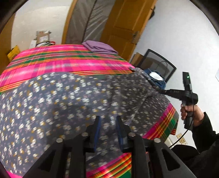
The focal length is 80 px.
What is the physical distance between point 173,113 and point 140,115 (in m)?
0.21

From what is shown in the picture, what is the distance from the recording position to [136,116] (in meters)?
0.21

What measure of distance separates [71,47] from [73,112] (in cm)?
48.9

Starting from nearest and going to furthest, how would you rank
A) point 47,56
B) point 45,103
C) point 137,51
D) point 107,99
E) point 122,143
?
point 122,143
point 45,103
point 107,99
point 47,56
point 137,51

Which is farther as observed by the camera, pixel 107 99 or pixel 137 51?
pixel 137 51

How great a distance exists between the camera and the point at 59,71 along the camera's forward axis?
0.24 meters

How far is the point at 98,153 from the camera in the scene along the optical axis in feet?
0.38

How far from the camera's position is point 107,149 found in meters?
0.13

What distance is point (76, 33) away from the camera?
1.18 meters

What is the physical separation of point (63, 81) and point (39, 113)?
0.09 meters

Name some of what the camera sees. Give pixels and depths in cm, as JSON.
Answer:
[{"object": "folded purple cloth", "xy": [100, 47], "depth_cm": 50.0}, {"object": "pink plaid cover", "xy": [55, 60], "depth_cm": 28.3}]

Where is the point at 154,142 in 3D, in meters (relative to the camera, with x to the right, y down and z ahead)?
(0.042, 0.043, 0.060)

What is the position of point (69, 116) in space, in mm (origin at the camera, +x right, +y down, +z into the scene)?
(-77, 41, 149)

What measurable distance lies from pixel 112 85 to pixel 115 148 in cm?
16.0

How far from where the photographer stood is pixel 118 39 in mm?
1048

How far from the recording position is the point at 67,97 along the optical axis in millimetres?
171

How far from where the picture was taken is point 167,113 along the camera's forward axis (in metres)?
0.27

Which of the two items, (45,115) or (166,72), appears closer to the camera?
(45,115)
